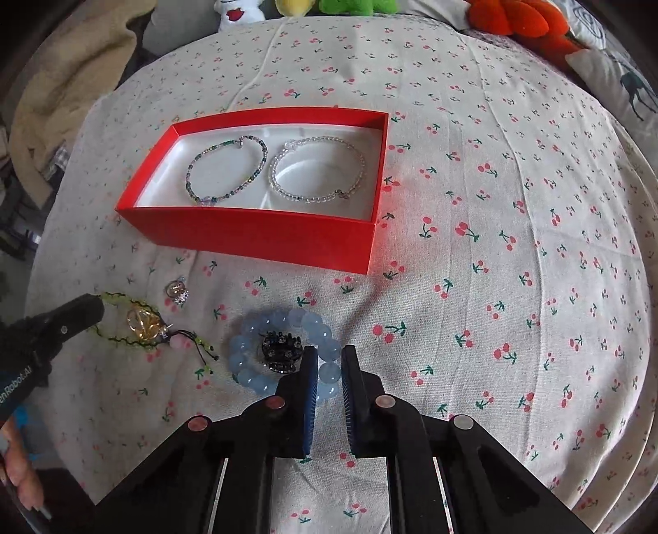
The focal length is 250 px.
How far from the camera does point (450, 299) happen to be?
143 millimetres

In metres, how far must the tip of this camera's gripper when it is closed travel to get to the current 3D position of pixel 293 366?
0.025

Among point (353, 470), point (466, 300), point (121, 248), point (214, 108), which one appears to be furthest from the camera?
point (214, 108)

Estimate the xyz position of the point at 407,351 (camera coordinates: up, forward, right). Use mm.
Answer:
(-36, 137, 44)

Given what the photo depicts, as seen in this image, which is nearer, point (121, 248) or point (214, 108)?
point (121, 248)

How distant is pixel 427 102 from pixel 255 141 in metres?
0.183

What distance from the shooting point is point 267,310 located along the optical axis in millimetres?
153

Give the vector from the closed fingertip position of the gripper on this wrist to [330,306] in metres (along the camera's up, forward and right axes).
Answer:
(0.026, 0.020, -0.001)

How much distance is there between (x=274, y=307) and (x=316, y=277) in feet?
0.105

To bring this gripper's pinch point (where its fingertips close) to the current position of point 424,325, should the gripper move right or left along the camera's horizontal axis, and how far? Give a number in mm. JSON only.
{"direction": "right", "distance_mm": 53}

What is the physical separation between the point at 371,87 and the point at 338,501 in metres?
0.350

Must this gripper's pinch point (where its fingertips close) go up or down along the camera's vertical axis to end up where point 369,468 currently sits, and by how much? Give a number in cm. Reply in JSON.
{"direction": "down", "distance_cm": 6.0}

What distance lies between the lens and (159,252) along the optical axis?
17.2cm

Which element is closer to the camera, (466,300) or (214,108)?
(466,300)

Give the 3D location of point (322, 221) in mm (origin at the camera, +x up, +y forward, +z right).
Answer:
(30, 107, -4)

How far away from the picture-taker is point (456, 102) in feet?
0.651

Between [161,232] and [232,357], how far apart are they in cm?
10.2

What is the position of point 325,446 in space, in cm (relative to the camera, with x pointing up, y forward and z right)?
(-8.6, 11.9, -0.3)

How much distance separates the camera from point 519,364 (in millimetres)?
124

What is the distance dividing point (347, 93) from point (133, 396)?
32.2 centimetres

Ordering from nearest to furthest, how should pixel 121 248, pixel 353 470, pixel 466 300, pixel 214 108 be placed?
1. pixel 353 470
2. pixel 466 300
3. pixel 121 248
4. pixel 214 108

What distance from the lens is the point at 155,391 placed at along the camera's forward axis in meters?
0.138

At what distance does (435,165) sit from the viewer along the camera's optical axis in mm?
172

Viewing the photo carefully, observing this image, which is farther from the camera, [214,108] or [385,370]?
[214,108]

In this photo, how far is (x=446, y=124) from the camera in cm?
17.9

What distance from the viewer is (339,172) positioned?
0.139 meters

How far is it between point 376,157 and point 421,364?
12.3cm
